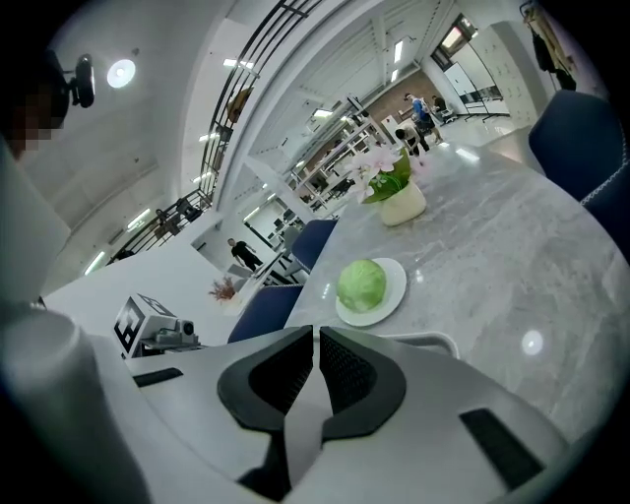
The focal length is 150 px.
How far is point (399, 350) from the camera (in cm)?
6.6
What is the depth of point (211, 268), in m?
2.358
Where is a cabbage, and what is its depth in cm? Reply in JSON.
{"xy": [361, 279], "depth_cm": 23.7}
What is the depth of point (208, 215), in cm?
361.3
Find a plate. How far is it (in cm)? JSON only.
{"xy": [395, 272], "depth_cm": 26.2}
